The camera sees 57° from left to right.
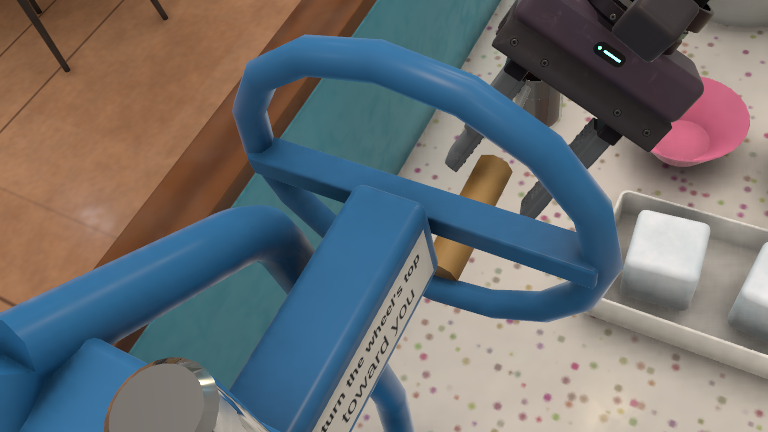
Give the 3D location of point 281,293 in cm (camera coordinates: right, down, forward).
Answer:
(-11.4, 8.6, 79.5)

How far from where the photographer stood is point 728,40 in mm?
1002

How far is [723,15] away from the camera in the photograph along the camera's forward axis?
39.54 inches

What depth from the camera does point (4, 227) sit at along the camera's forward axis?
2220 millimetres

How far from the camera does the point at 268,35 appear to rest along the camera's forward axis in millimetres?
2493

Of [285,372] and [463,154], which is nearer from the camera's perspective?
[285,372]

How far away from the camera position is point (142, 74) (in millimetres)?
2500

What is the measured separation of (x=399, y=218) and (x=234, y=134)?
1.284ft

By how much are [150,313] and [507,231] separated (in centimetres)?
16.7

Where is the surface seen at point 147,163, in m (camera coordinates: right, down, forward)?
(-0.749, -0.166, 2.259)

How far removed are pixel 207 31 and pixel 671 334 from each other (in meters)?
2.185

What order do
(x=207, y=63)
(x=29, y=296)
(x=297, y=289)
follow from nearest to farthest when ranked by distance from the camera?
1. (x=297, y=289)
2. (x=29, y=296)
3. (x=207, y=63)

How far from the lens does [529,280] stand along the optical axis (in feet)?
2.805

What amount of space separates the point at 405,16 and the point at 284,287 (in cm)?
55.8

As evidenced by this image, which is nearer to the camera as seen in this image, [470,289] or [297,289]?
[297,289]

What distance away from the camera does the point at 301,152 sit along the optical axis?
394mm

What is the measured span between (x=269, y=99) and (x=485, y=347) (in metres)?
0.536

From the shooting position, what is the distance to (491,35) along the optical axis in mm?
1093

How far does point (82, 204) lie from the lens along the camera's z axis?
7.261 ft

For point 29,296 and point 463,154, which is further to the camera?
point 29,296

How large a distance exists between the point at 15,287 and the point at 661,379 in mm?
1903

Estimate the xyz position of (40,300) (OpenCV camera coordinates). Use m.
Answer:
(-0.116, 0.029, 0.241)

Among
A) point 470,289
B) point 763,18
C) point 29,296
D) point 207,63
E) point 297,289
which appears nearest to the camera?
point 297,289
